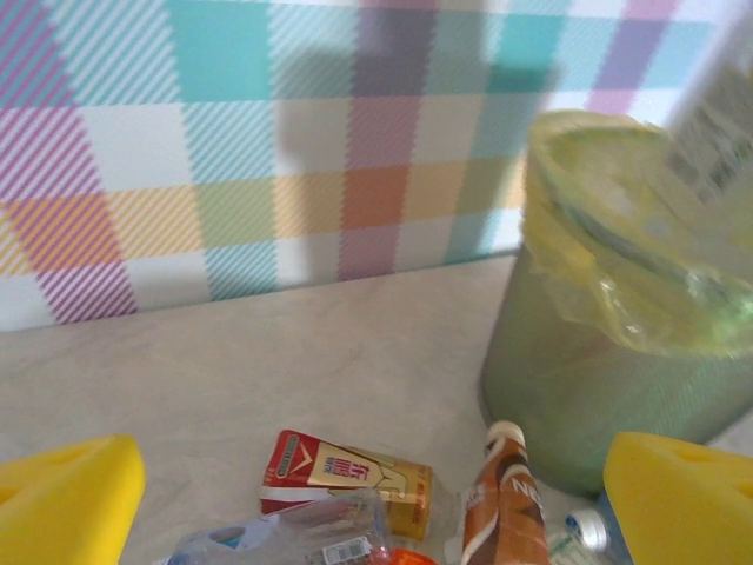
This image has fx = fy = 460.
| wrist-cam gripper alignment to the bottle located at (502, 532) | right 8.9 cm, then down 21.4 cm |
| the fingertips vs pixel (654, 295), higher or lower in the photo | lower |
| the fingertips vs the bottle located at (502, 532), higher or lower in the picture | higher |
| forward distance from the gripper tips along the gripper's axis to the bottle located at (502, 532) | 13.6 cm |
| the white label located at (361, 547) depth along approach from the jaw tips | 13.0 cm |
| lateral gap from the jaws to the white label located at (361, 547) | left 0.6 cm |
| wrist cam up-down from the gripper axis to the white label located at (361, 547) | down 22.1 cm |
